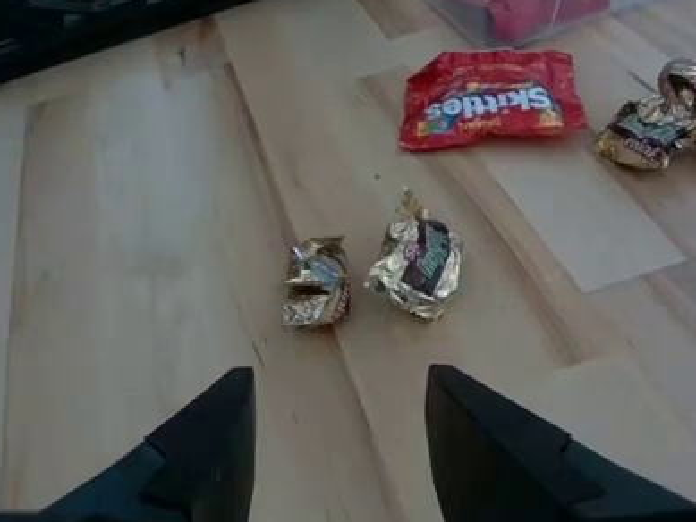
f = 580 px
Trimming the picture strip by strip from its top, does the red candy packet located at x=483, y=93 survive longer than the gold-and-dark wrapper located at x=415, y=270?
=> no
In normalised coordinates running from -1 at the right edge to +1 at the left edge, is the red candy packet located at x=483, y=93's horizontal coordinate positive or negative?
=> negative
